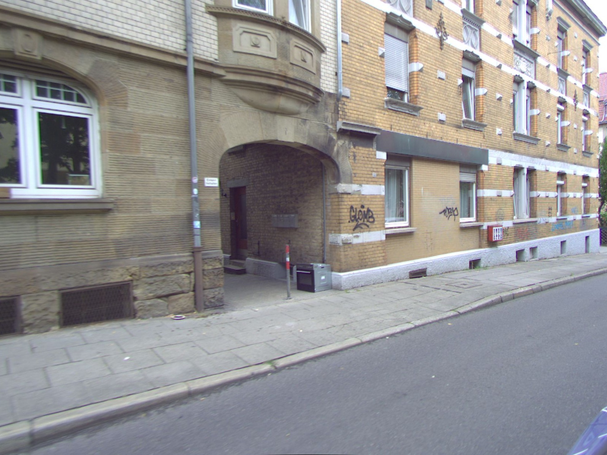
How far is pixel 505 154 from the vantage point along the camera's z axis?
521 inches

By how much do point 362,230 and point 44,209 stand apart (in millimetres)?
6062

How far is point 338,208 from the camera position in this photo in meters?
8.36

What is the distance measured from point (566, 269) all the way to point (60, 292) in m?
13.3

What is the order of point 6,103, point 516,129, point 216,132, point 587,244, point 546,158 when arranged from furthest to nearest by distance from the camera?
point 587,244 → point 546,158 → point 516,129 → point 216,132 → point 6,103

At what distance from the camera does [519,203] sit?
14615 mm

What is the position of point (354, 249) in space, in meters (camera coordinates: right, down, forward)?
(1.16, 0.48, 8.57)

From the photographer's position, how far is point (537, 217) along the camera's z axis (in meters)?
14.9

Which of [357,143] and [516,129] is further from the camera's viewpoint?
[516,129]

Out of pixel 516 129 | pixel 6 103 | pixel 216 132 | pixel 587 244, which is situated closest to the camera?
pixel 6 103

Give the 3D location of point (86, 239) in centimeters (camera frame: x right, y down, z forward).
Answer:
(-295, 16, 518)

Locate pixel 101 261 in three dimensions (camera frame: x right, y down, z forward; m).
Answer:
(-2.79, 0.45, 5.28)

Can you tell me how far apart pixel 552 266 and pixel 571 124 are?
28.5 ft

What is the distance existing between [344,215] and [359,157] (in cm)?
135

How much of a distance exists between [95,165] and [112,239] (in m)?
1.07

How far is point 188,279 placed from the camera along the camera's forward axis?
19.9 feet

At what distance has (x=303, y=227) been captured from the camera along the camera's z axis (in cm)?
939

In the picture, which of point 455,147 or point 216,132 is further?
point 455,147

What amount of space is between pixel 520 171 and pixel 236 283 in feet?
38.8

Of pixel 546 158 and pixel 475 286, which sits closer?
pixel 475 286

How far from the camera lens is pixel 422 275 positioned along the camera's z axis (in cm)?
1036

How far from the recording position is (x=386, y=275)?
9.17 m

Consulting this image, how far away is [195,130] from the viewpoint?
6.05 meters
